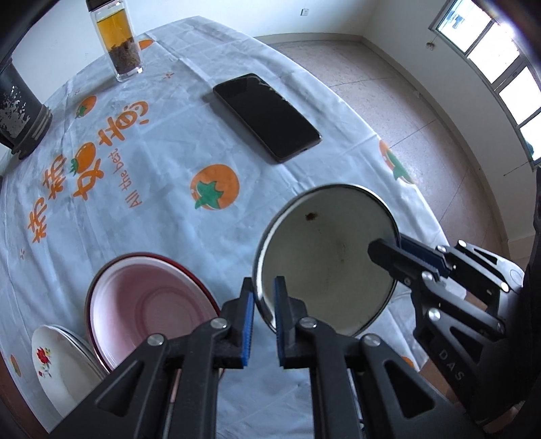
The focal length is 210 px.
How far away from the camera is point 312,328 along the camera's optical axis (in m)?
0.07

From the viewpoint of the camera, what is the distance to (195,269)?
193 millimetres

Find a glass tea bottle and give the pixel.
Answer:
[117,41]

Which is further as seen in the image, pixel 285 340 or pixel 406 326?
pixel 406 326

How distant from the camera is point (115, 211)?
0.642 feet

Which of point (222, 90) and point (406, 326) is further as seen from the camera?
point (222, 90)

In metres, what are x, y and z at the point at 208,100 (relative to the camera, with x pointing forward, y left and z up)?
(0.243, 0.079, 0.186)

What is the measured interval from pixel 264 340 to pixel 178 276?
0.11 metres

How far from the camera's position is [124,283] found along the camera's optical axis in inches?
5.39

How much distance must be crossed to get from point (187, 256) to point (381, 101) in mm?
2159

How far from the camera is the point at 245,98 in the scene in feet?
0.79

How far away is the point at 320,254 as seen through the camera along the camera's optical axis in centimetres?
15.1

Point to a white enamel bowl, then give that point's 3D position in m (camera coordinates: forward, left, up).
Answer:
(325,257), at (0.151, -0.046, -0.020)

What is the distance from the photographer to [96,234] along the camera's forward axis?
0.612 feet

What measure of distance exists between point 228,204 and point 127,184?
13.0cm

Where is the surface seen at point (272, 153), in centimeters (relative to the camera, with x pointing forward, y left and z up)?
(22.7, -0.8, 8.9)

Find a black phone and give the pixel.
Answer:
(267, 117)

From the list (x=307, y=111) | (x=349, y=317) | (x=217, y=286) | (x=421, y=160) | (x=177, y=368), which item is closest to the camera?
(x=177, y=368)

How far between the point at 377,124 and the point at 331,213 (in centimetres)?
174.7

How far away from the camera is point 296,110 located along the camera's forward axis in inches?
9.63
